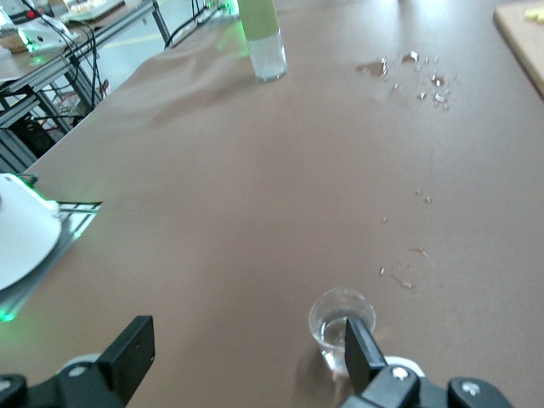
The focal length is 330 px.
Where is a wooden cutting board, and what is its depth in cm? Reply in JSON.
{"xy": [524, 34], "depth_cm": 55.5}
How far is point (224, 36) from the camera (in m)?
0.98
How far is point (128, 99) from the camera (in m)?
0.80
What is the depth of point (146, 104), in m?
0.75
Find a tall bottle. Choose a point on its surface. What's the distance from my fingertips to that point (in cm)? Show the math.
Where the fingertips would meet: at (252, 325), depth: about 16.4 cm
Tall bottle: at (257, 13), depth: about 61.1 cm
Ahead = object depth - fingertip depth = 61.1 - 16.4 = 44.7 cm
Right of the fingertips: about -2.0 cm
Down from the fingertips: about -42.0 cm
Straight-line distance = sqrt(ahead^2 + right^2 + down^2) = sqrt(44.7^2 + (-2.0)^2 + (-42.0)^2) = 61.4 cm
